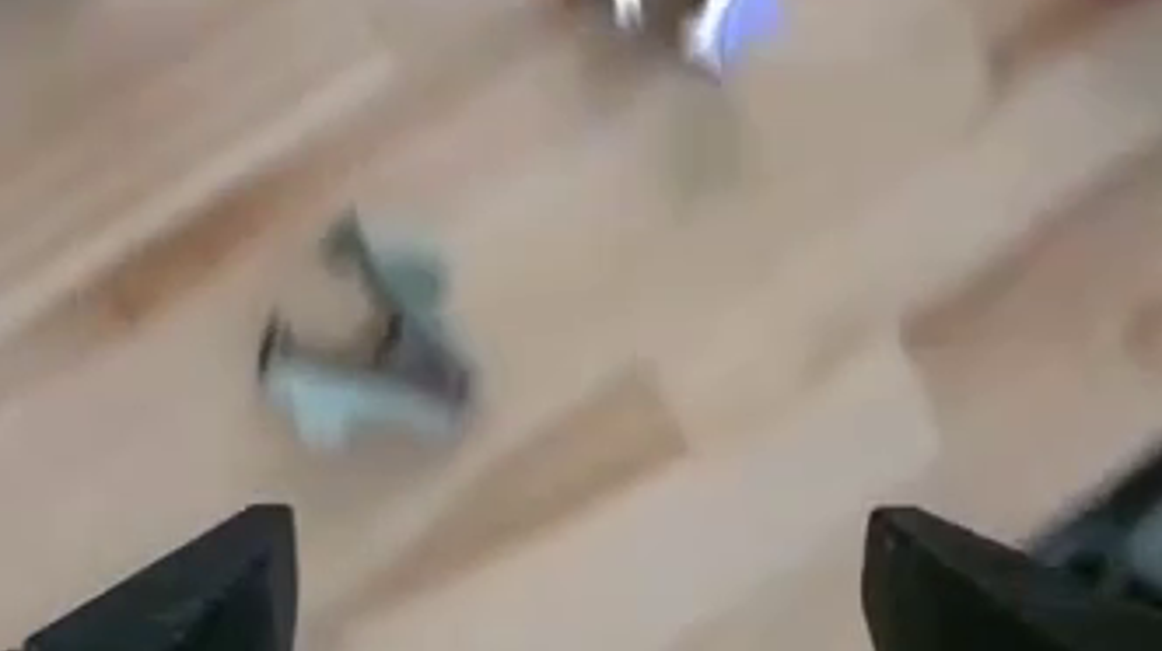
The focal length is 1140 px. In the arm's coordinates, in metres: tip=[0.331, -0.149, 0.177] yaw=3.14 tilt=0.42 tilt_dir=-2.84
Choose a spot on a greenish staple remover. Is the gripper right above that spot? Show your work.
Greenish staple remover: pixel (365, 365)
Spot straight below the gripper: (237, 297)
Gap right in the image: about 0.027 m
Gap up in the image: about -0.016 m
Image right, in the arm's axes = (cos(yaw), sin(yaw)) = (cos(3.14), sin(3.14)) = (-1.000, 0.002)
Image up, in the arm's axes = (-sin(yaw), cos(yaw)) = (-0.002, -1.000)
Move = gap right * image right + gap up * image up = 0.027 * (-1.000, 0.002) + (-0.016) * (-0.002, -1.000) = (-0.027, 0.016) m
Goal = tip + move = (0.331, -0.149) + (-0.027, 0.016) = (0.304, -0.133) m
Distance to move = sqrt((-0.027)^2 + 0.016^2) = 0.031 m
Lined up (within 0.02 m)? 0.031 >= 0.02, so no
